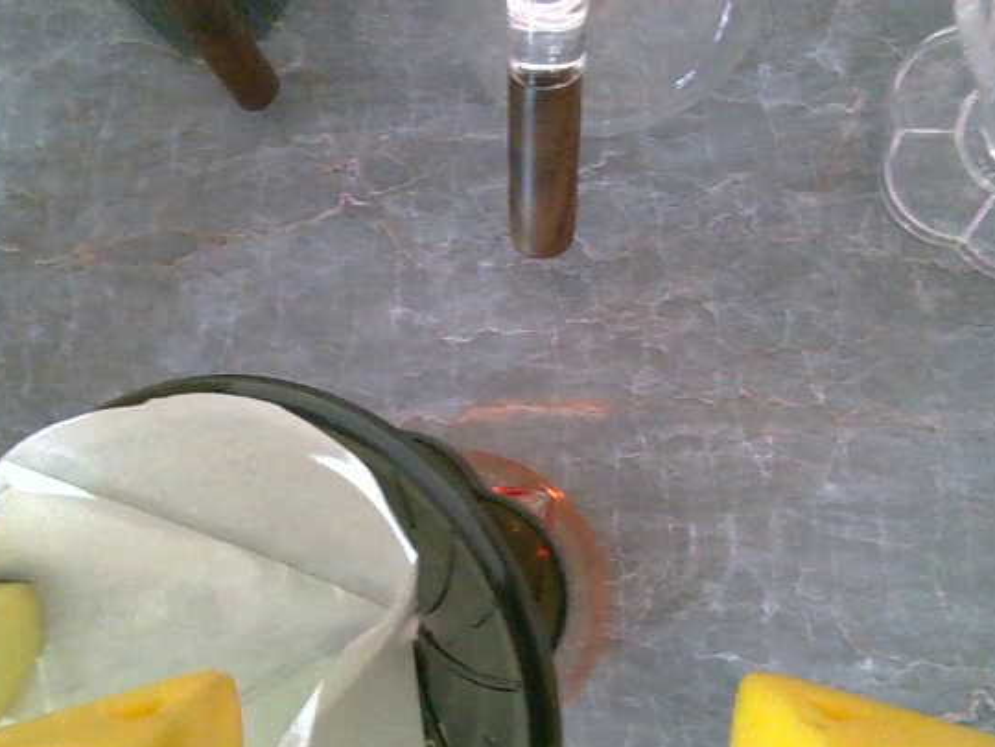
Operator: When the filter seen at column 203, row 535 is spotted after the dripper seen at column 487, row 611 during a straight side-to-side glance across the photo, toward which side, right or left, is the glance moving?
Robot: left
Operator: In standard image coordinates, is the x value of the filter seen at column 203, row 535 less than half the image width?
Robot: yes
